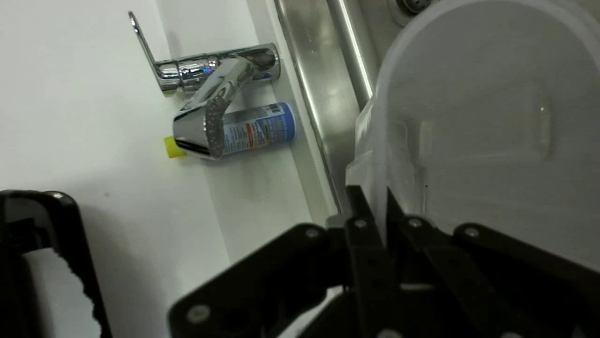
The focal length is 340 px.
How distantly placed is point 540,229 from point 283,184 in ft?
1.449

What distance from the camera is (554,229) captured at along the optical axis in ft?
0.612

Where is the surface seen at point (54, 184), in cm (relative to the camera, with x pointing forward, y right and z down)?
(48.7, -35.1, 2.0)

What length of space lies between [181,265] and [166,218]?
0.248 feet

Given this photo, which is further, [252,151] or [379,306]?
[252,151]

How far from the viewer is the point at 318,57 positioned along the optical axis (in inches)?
22.49

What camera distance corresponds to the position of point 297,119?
1.778ft

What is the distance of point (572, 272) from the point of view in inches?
3.91

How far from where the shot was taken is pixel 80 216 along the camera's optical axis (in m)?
0.483

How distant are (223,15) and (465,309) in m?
0.742

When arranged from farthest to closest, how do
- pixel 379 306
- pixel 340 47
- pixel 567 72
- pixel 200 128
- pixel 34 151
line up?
pixel 340 47 → pixel 34 151 → pixel 200 128 → pixel 567 72 → pixel 379 306

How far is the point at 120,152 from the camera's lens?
52.3 cm

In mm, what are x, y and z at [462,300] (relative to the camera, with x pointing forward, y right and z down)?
(82, 38, 31)

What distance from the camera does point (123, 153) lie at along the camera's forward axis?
524 millimetres

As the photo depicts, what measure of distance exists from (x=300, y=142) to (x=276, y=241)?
444mm

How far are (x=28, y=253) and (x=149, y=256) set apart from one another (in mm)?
181

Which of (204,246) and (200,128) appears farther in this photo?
(204,246)

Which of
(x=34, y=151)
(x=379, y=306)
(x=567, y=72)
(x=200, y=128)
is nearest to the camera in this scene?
(x=379, y=306)

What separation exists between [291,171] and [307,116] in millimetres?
113

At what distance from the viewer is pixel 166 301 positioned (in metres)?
0.511

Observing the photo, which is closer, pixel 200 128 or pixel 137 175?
pixel 200 128

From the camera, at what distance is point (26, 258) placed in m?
0.343

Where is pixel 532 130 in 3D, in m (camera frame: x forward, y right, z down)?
(0.187, 0.125, -0.022)
